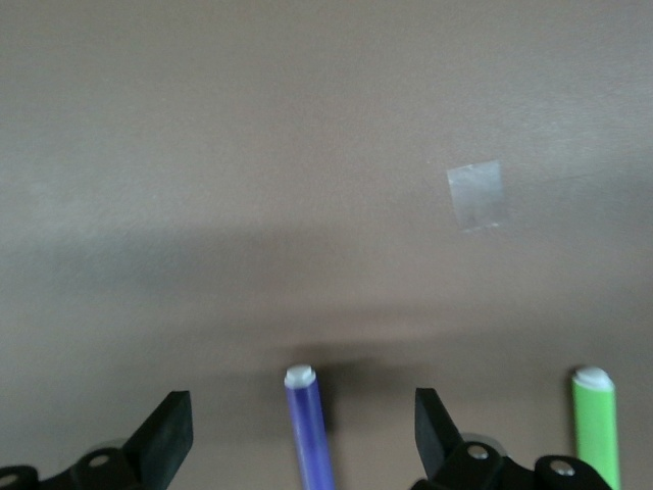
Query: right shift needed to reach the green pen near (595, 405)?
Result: yes
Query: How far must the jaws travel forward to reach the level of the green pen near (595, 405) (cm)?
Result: I'd say 2.1 cm.
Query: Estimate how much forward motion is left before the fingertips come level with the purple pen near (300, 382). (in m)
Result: Around 0.027 m to go.
